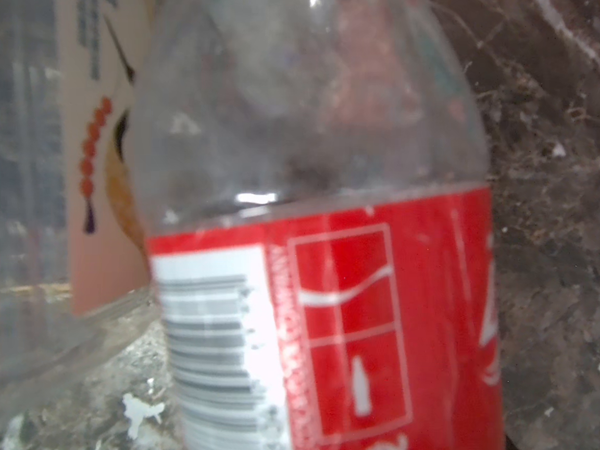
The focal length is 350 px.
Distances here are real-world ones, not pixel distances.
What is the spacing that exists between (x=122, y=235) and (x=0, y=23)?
72 mm

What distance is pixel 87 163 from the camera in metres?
0.069

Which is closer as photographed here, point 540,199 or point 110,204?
point 110,204

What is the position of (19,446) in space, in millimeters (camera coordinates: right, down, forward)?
(-79, 60, 118)

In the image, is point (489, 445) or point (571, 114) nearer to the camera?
point (489, 445)

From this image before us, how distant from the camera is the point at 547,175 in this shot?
96 millimetres

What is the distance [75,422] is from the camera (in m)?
0.116

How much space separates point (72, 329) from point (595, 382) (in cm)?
16.1

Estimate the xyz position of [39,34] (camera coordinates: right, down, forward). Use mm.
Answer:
(-66, -47, 107)

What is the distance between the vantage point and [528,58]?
0.094m

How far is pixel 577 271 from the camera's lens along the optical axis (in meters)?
0.097

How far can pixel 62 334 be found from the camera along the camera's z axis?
0.113 m

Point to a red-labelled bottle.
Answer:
(343,310)

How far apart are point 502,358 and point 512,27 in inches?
3.72

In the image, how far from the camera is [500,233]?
9.8cm

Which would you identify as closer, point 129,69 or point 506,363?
point 129,69

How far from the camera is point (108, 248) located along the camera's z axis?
0.241ft

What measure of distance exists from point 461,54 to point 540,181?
0.043 m
